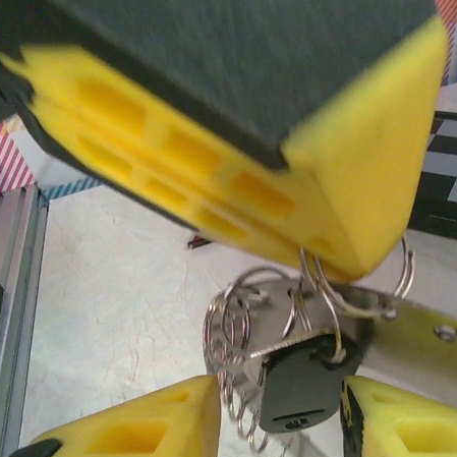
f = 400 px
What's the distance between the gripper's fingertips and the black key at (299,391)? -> 8 millimeters
